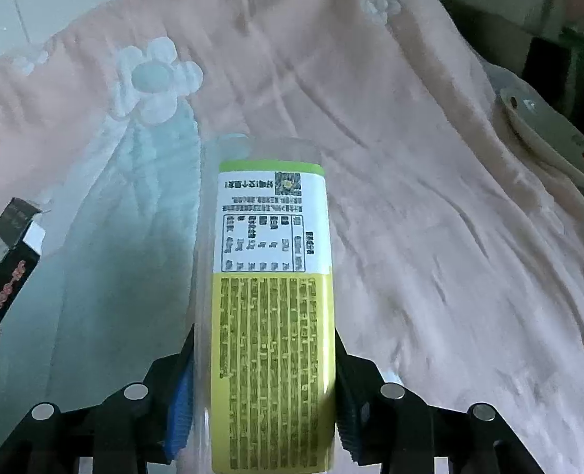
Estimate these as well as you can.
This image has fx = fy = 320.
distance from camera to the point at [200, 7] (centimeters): 25.9
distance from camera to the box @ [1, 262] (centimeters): 10.1
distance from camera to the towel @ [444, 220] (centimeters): 20.8
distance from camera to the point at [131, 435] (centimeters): 5.5
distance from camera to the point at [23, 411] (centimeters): 11.7
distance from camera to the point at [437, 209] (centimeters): 21.4
